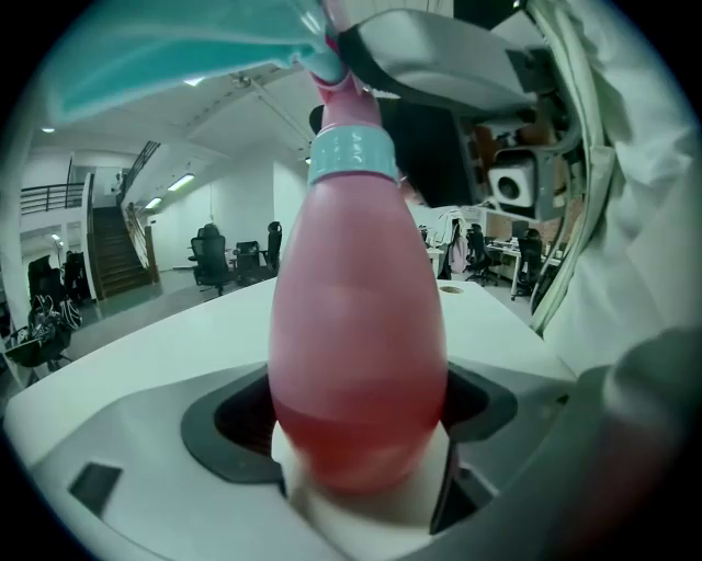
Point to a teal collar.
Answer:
[351,155]

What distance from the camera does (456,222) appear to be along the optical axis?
1570 mm
